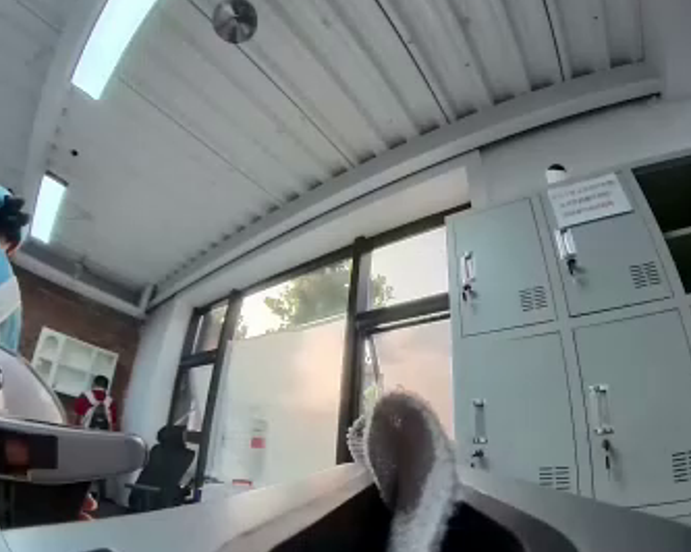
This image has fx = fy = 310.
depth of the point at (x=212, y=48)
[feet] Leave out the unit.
5.3
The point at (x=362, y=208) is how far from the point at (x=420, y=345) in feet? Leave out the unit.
3.4
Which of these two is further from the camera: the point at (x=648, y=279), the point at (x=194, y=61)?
point at (x=194, y=61)
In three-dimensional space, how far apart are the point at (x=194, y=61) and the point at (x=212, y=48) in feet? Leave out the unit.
0.5
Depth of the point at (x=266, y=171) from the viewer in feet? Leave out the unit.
7.9
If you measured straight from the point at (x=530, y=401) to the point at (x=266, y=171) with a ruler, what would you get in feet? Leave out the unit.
7.7
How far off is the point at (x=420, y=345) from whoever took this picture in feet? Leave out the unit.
6.1
